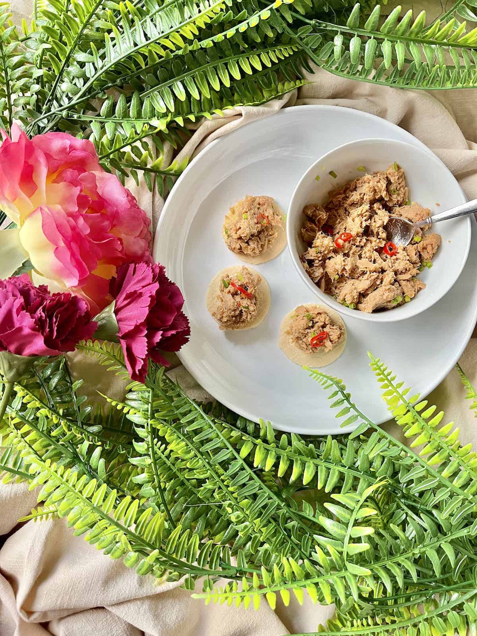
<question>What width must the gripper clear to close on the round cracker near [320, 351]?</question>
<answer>5.6cm</answer>
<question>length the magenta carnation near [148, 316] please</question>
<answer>7.4cm</answer>
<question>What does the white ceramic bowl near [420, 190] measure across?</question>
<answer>15.0cm</answer>
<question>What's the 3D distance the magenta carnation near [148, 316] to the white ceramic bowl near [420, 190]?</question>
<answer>29.2cm</answer>
